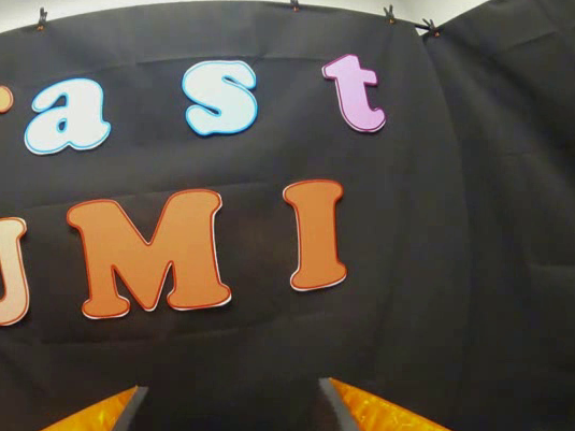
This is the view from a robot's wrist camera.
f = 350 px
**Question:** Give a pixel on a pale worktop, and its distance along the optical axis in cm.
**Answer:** This image doesn't seem to have a pale worktop in it.

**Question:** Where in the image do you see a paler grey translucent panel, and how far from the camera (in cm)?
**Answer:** I can't spot any paler grey translucent panel.

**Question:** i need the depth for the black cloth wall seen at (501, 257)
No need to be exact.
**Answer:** 95 cm

